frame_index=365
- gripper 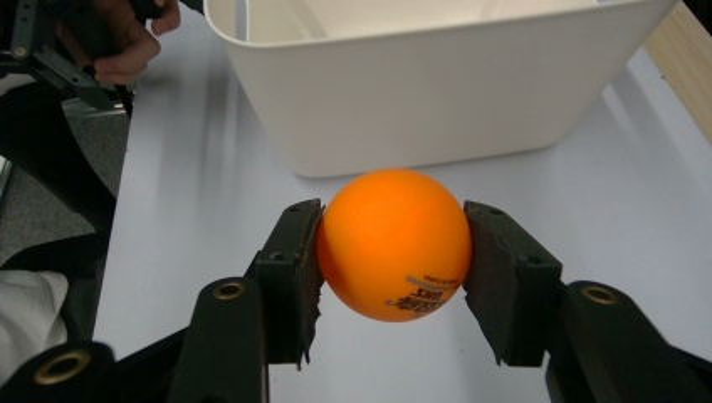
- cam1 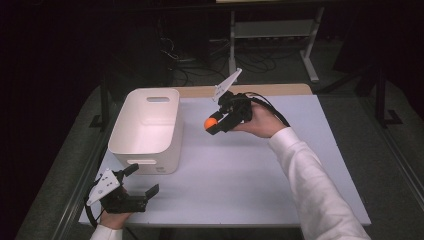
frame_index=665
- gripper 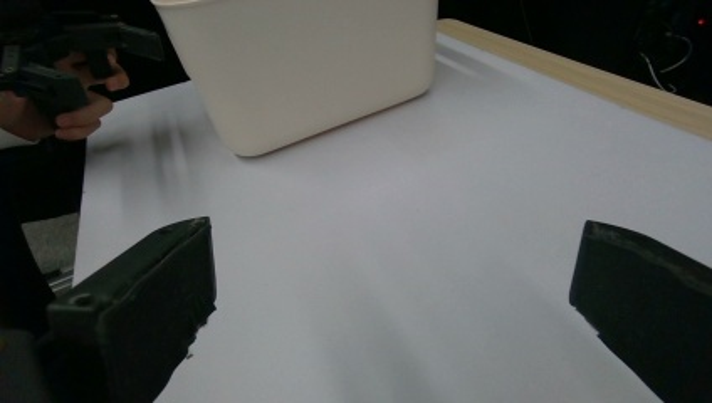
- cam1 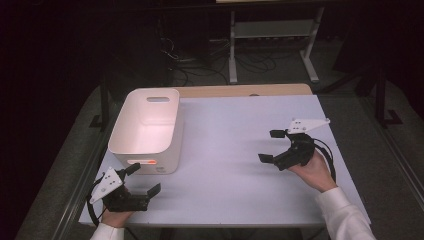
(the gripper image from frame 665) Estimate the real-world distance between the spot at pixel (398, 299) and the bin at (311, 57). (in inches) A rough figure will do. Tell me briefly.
~9 inches

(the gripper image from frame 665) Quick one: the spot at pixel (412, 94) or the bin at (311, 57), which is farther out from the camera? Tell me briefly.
the spot at pixel (412, 94)

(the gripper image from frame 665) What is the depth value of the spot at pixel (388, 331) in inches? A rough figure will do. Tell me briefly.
Maybe 9 inches.

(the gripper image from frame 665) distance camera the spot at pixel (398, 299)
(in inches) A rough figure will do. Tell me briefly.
Somewhere near 9 inches.

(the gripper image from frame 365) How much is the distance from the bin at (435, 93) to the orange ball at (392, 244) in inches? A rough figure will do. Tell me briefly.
About 7 inches.

